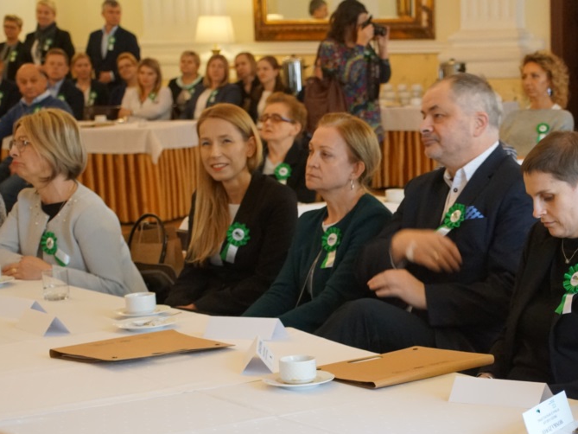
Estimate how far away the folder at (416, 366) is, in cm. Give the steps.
Opposite edges: (319, 368), (493, 358)
Real size ≈ 39.4 cm
Size in the image = √((493 − 319)² + (368 − 358)²) = 174 px
Focal length ≈ 1790 px
Depth = focal length × real size ÷ size in the image = 1790 × 39.4 ÷ 174 = 405.3 cm
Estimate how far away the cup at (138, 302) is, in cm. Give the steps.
Opposite edges: (125, 303), (156, 303)
Real size ≈ 8.5 cm
Size in the image = 156 − 125 = 31 px
Depth = focal length × real size ÷ size in the image = 1790 × 8.5 ÷ 31 = 490.8 cm
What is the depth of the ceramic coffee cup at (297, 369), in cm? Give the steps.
Opposite edges: (278, 370), (316, 370)
Real size ≈ 8.2 cm
Size in the image = 316 − 278 = 38 px
Depth = focal length × real size ÷ size in the image = 1790 × 8.2 ÷ 38 = 386.3 cm
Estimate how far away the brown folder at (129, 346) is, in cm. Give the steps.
Opposite edges: (49, 355), (231, 344)
Real size ≈ 43.9 cm
Size in the image = √((231 − 49)² + (355 − 344)²) = 182 px
Depth = focal length × real size ÷ size in the image = 1790 × 43.9 ÷ 182 = 431.8 cm
